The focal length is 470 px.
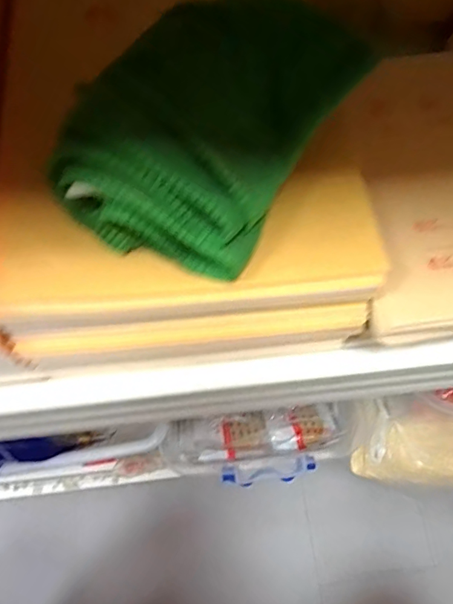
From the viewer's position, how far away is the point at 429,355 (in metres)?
0.303

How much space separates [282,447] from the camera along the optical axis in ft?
1.899

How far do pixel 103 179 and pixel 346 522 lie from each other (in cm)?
82.3

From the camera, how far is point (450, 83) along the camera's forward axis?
0.309m

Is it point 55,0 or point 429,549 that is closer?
point 55,0

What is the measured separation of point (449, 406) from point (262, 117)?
45.6 cm

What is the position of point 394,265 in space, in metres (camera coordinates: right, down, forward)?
(0.090, -0.020, 0.253)

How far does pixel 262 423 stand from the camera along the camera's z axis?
0.607 m

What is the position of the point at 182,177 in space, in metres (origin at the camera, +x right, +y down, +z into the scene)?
(-0.017, -0.050, 0.192)

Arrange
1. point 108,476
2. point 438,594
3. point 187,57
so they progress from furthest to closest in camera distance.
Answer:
point 438,594
point 108,476
point 187,57

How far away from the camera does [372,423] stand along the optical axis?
63.9cm

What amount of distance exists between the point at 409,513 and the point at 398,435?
29.4 centimetres

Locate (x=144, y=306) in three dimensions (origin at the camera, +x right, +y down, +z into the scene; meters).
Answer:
(-0.039, 0.002, 0.226)

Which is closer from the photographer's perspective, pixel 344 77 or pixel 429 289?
pixel 344 77

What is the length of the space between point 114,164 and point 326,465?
0.800m

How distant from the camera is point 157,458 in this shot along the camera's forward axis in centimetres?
68.0

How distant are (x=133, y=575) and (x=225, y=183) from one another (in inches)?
31.49

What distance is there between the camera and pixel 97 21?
29.9 centimetres

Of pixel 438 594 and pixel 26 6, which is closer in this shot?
pixel 26 6

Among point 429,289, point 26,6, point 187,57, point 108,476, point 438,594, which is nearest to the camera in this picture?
point 187,57

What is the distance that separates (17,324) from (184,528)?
2.326ft

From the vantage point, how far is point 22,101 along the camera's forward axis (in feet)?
0.875

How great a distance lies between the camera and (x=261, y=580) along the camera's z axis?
2.652ft
